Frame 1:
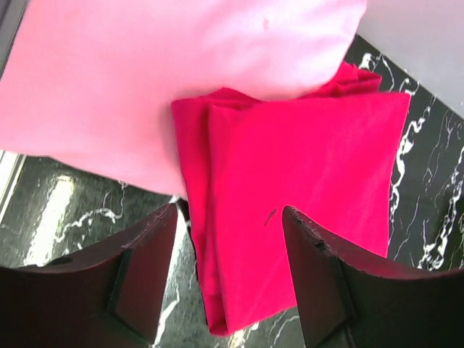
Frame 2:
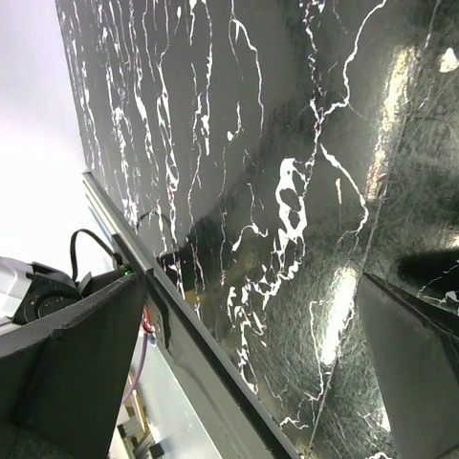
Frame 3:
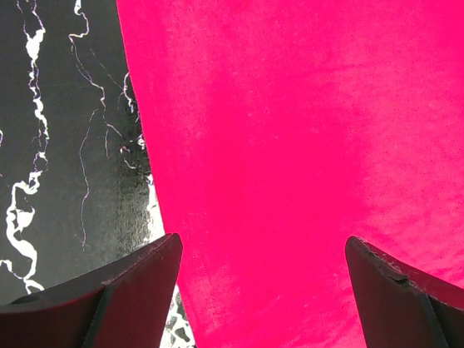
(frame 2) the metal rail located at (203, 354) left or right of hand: left
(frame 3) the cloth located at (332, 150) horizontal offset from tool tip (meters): right 0.067
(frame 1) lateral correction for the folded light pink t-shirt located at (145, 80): left
